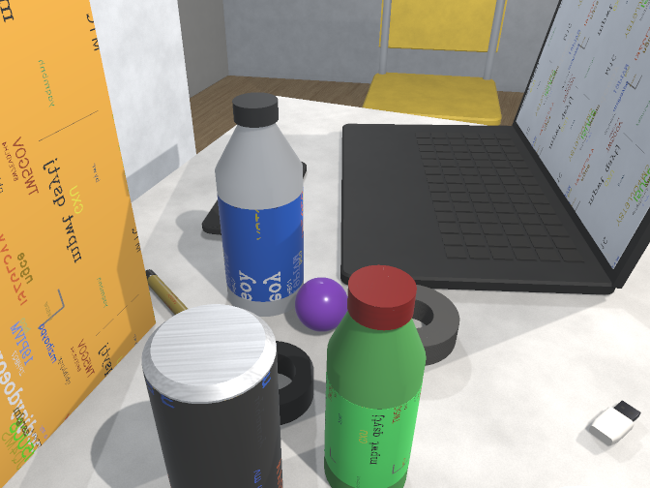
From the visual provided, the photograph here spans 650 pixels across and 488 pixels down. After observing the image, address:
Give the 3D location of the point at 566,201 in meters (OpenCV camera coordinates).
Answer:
(0.229, -0.040, 0.546)

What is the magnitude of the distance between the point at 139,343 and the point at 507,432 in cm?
25.6

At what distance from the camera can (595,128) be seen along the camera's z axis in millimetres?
513

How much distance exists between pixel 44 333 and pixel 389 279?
0.201 m

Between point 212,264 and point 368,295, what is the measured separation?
0.267 m

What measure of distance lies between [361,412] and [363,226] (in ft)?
0.889

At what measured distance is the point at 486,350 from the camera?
1.328 feet

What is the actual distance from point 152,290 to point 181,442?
0.256 m

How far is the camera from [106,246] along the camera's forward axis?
34.5 cm

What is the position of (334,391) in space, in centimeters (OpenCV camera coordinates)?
(0.4, 7.1, 26.9)

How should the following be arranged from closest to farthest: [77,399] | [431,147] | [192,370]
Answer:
[192,370] → [77,399] → [431,147]

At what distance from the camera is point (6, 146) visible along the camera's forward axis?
10.21 inches

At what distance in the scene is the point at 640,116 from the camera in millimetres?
448

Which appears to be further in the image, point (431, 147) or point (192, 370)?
point (431, 147)

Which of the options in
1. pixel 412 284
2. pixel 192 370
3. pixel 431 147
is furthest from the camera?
pixel 431 147

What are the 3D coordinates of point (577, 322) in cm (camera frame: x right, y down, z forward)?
(18.9, 5.9, 43.1)

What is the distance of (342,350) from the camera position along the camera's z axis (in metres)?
0.257

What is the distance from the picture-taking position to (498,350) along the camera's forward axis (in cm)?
40.5

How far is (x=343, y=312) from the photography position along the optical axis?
0.400 metres

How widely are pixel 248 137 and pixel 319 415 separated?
184 mm

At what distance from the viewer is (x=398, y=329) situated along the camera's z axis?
248 millimetres

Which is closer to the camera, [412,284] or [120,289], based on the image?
[412,284]
